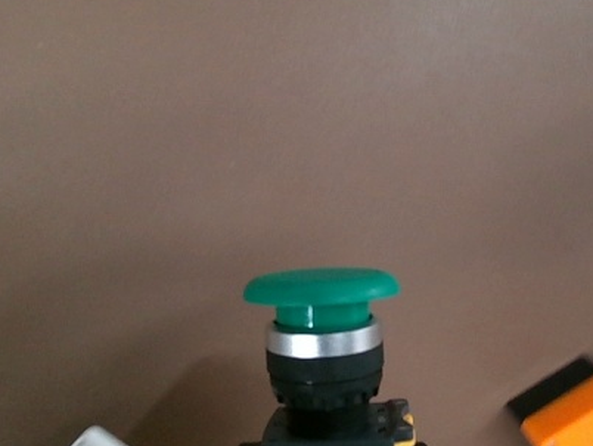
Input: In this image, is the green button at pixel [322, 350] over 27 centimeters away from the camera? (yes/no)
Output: no
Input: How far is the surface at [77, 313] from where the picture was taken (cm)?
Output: The surface at [77, 313] sits 38.7 centimeters from the camera.
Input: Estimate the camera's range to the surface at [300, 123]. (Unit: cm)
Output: The surface at [300, 123] appears at a camera distance of 37.2 centimeters.
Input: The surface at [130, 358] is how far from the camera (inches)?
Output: The camera sees the surface at [130, 358] at a depth of 15.4 inches.
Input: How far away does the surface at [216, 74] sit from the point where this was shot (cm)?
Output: In camera coordinates, the surface at [216, 74] has a depth of 36.8 centimeters.
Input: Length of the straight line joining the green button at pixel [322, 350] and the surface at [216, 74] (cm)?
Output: Straight-line distance, the green button at pixel [322, 350] to the surface at [216, 74]: 26.9 centimeters.
